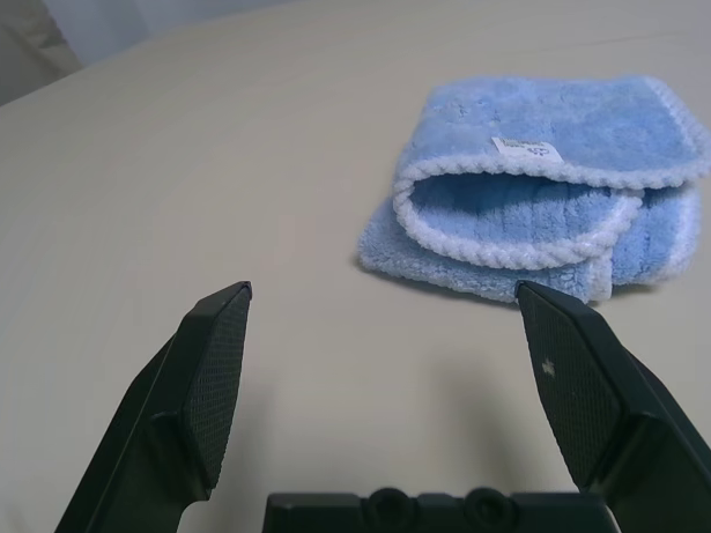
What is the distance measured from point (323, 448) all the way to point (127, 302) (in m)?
0.162

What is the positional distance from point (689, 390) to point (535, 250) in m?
0.070

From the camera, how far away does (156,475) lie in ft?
0.249

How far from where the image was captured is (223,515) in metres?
0.156

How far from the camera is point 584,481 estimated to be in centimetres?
9.1

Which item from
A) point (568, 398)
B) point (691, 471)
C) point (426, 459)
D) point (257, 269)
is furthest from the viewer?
point (257, 269)

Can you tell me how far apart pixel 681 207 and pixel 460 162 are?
0.284 feet

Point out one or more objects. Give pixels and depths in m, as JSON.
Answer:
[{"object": "blue cloth", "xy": [549, 185], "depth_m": 0.180}]

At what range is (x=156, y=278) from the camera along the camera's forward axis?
27.7cm

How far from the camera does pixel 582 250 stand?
17.0 cm

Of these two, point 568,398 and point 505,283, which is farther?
point 505,283

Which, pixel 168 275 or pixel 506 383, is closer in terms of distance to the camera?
pixel 506 383

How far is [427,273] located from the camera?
211 mm

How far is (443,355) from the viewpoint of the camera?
0.631ft

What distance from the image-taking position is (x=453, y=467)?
15.5cm

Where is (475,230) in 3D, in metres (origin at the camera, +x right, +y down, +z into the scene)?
(0.050, -0.015, 0.191)

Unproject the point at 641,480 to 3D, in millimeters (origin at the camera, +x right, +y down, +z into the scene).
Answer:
(50, 38, 80)

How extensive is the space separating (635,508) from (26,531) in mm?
202
